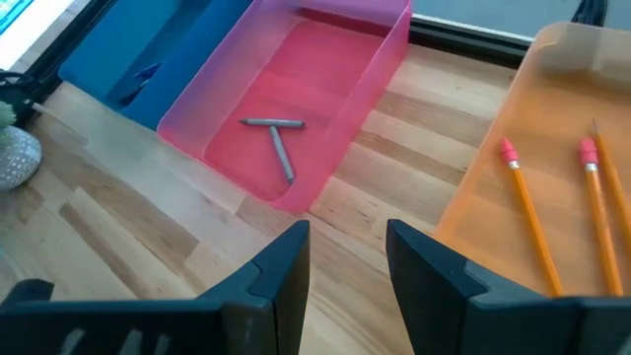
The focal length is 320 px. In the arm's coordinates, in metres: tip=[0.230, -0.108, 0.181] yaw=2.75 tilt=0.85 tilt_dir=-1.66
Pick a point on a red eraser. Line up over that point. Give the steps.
Red eraser: at (588, 146)
Where the gripper would land: (405, 291)
Gap right in the picture ≈ 0.166 m
Gap up in the picture ≈ 0.113 m
Picture right, in the arm's axes = (cos(yaw), sin(yaw)) = (cos(2.75), sin(2.75)) = (-0.924, 0.382)
Picture up, in the arm's axes = (-sin(yaw), cos(yaw)) = (-0.382, -0.924)
Move = gap right × picture right + gap up × picture up = 0.166 × (-0.924, 0.382) + 0.113 × (-0.382, -0.924) = (-0.197, -0.041) m
Target = tip + move = (0.230, -0.108) + (-0.197, -0.041) = (0.033, -0.149) m
Length of the move = √((-0.197)² + (-0.041)²) = 0.201 m
Lined up before moving (within 0.02 m)? 0.201 ≥ 0.02, so no
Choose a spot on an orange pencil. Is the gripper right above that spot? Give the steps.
Orange pencil: at (607, 164)
Where the gripper would land: (405, 291)
Gap right in the picture ≈ 0.176 m
Gap up in the picture ≈ 0.095 m
Picture right, in the arm's axes = (cos(yaw), sin(yaw)) = (cos(2.75), sin(2.75)) = (-0.924, 0.382)
Picture up, in the arm's axes = (-sin(yaw), cos(yaw)) = (-0.382, -0.924)
Move = gap right × picture right + gap up × picture up = 0.176 × (-0.924, 0.382) + 0.095 × (-0.382, -0.924) = (-0.199, -0.021) m
Target = tip + move = (0.230, -0.108) + (-0.199, -0.021) = (0.031, -0.129) m
Length of the move = √((-0.199)² + (-0.021)²) = 0.200 m
Lined up (within 0.02 m)? 0.200 ≥ 0.02, so no
